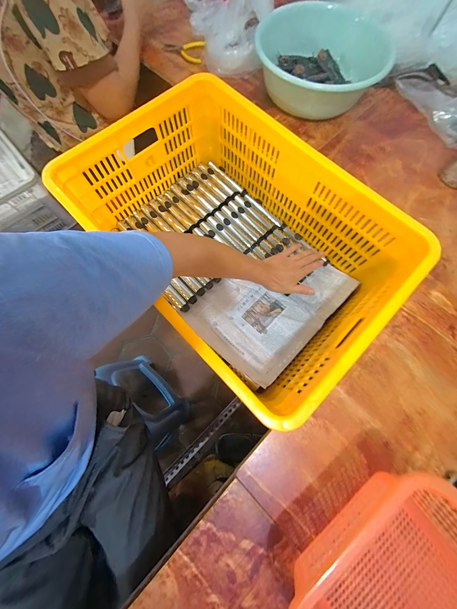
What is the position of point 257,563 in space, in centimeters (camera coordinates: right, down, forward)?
(4.0, 35.6, 31.0)

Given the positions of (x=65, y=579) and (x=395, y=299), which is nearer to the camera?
(x=395, y=299)

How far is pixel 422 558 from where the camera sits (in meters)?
0.31

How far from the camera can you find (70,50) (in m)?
0.41

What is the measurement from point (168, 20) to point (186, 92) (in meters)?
0.44

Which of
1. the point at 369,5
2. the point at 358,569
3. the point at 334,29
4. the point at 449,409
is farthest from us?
the point at 369,5

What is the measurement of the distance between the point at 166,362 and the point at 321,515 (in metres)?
0.81

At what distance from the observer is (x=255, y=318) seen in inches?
21.32

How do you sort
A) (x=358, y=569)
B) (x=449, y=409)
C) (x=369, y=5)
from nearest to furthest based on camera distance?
(x=358, y=569) → (x=449, y=409) → (x=369, y=5)

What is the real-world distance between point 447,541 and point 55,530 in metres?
0.57

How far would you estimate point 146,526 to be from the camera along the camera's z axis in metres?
0.39

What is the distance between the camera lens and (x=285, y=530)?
0.32 metres

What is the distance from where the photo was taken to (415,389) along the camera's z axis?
368 millimetres

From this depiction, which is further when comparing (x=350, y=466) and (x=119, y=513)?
(x=119, y=513)

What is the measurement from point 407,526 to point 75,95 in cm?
101.3

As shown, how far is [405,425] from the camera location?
0.36m

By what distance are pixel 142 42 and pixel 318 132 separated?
54.9 centimetres

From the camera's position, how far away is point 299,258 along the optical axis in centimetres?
54.9

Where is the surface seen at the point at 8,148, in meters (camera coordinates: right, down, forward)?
(-1.028, -0.733, 1.022)

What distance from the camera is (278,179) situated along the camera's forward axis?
52.2 cm

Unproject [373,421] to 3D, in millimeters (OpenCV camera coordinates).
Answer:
(232, 186, 356)

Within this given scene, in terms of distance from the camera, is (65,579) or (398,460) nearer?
(398,460)

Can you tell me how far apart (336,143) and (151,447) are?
2.641ft
